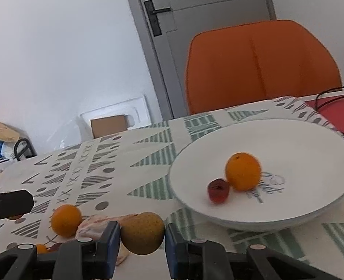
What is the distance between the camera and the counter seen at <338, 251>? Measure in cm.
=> Roughly 18.4 centimeters.
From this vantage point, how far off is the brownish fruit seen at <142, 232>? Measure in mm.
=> Roughly 123 millimeters.
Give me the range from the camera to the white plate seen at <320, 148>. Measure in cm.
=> Roughly 28.8 centimeters.
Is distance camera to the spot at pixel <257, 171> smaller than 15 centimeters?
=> No.
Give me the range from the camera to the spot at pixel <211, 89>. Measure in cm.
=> Roughly 73.4 centimeters.
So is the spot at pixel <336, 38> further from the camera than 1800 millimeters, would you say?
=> No.
